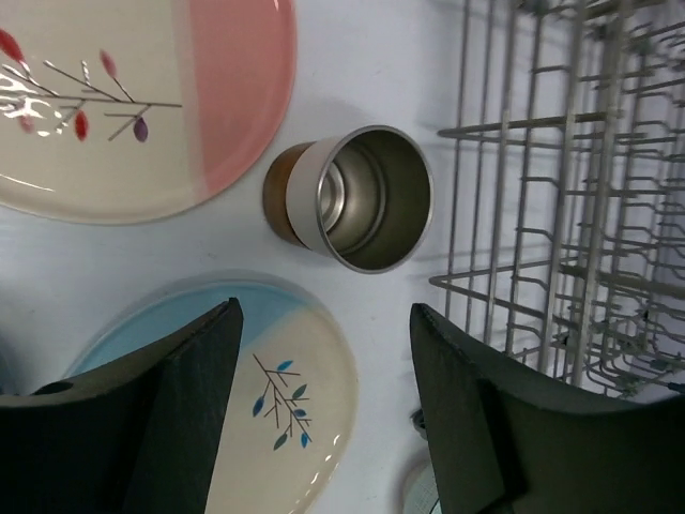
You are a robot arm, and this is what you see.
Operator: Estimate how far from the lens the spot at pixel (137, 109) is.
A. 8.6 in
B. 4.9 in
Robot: A
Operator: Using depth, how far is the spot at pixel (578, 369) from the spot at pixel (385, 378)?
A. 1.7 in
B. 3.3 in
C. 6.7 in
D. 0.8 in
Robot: C
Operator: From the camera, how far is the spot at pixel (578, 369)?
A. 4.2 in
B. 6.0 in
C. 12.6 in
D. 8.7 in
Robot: D
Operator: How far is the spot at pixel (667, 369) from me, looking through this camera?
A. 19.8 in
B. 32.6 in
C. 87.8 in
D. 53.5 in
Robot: A
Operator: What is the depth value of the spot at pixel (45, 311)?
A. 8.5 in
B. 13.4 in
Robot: A
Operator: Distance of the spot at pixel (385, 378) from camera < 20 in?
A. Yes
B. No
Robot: A
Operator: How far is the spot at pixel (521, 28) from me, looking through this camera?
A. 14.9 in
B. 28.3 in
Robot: A
